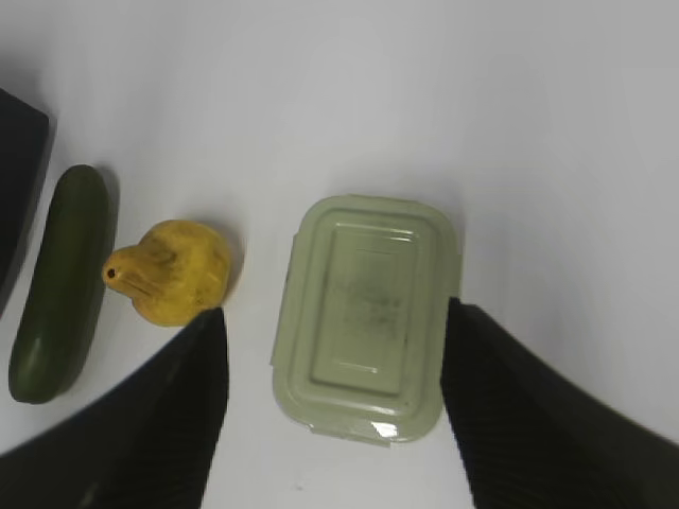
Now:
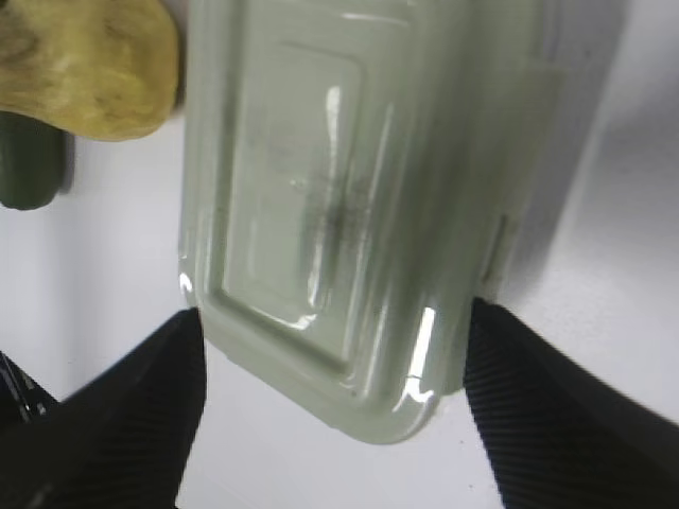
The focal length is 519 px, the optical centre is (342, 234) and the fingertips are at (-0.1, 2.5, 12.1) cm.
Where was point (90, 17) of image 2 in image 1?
[207, 245]
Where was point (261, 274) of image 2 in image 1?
[343, 359]
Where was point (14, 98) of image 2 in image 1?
[149, 286]
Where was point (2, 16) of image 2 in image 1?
[152, 242]
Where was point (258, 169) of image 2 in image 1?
[341, 304]
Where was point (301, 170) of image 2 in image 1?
[366, 299]
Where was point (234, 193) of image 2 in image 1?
[325, 318]
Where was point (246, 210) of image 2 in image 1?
[333, 326]
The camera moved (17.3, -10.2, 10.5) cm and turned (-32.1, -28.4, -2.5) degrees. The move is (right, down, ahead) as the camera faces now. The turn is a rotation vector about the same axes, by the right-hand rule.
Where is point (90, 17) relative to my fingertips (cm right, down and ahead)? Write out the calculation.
Match in image 1: (207, 245)
Lens distortion: small
Corrected for the turn = (207, 245) rotated by (32.1, 28.4, 2.5) degrees = (484, -84)
Parallax in x = 484 - 90 = 394 px
Pixels from centre = 484 - 342 = 142 px
Depth = (focal length × move right - pixels from centre × move ahead) / parallax = (519 × 17.3 - 142 × 10.5) / 394 = (8978.7 - 1491) / 394 = 7487.7 / 394 = 19.0 cm
Right of the camera = (x - centre x) × depth / focal length = (90 - 342) × 19.0 / 519 = -9.2 cm
Down from the camera = (y - centre y) × depth / focal length = (17 - 234) × 19.0 / 519 = -7.9 cm
From the fingertips = (right, down, depth) - fingertips = (-9.2, -7.9, 19.0) - (-0.1, 2.5, 12.1) = (-9.1, -10.4, 6.9) cm
If I closed now, would that point be between the fingertips? no
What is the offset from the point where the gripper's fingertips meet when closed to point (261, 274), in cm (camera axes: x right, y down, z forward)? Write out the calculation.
Match in image 1: (343, 359)
Lens distortion: small
Corrected for the turn = (343, 359) rotated by (32.1, 28.4, 2.5) degrees = (636, 56)
Parallax in x = 636 - 261 = 375 px
Pixels from centre = 636 - 342 = 294 px
Depth = (focal length × move right - pixels from centre × move ahead) / parallax = (519 × 17.3 - 294 × 10.5) / 375 = (8978.7 - 3087) / 375 = 5891.7 / 375 = 15.7 cm
Right of the camera = (x - centre x) × depth / focal length = (261 - 342) × 15.7 / 519 = -2.5 cm
Down from the camera = (y - centre y) × depth / focal length = (274 - 234) × 15.7 / 519 = 1.2 cm
From the fingertips = (right, down, depth) - fingertips = (-2.5, 1.2, 15.7) - (-0.1, 2.5, 12.1) = (-2.4, -1.3, 3.6) cm
If I closed now, would that point be between the fingertips? no
